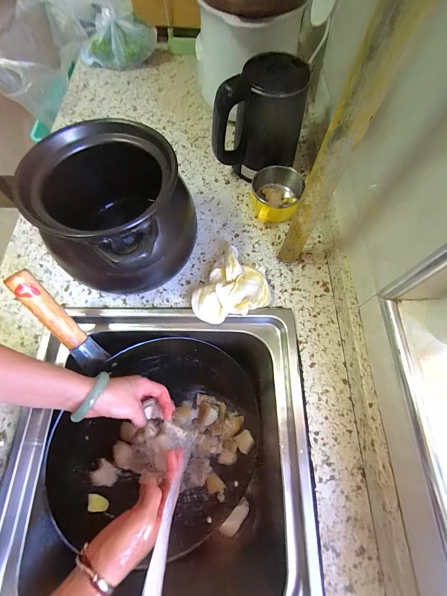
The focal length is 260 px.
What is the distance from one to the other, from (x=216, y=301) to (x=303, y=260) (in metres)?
0.178

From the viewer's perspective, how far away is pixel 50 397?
0.318m

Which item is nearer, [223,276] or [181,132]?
[223,276]

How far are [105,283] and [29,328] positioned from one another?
0.160 meters

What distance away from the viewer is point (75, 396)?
0.324 meters

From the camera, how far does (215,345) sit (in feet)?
1.604

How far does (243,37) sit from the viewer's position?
0.496 meters

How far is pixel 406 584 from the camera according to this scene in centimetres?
28.1

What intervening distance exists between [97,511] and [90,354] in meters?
0.259

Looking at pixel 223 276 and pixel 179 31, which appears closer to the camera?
pixel 223 276

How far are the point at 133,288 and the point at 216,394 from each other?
0.285m

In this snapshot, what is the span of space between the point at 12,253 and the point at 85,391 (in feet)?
1.055

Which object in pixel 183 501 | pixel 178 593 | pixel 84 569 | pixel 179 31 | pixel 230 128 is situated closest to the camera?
pixel 84 569

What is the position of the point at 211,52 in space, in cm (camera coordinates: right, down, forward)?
(-2.5, -52.0, 55.5)

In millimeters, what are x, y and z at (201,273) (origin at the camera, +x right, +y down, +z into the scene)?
(-39, -44, 461)

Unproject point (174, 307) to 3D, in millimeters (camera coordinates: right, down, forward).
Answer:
(-82, 16, 438)

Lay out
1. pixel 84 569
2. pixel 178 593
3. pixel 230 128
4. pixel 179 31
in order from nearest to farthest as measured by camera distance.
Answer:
pixel 84 569
pixel 178 593
pixel 230 128
pixel 179 31

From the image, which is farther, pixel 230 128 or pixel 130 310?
pixel 230 128

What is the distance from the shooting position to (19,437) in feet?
1.184

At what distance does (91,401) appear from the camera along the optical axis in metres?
0.330

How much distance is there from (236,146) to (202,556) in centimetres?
72.7

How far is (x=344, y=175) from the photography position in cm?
40.9

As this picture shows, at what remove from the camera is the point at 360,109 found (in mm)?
214
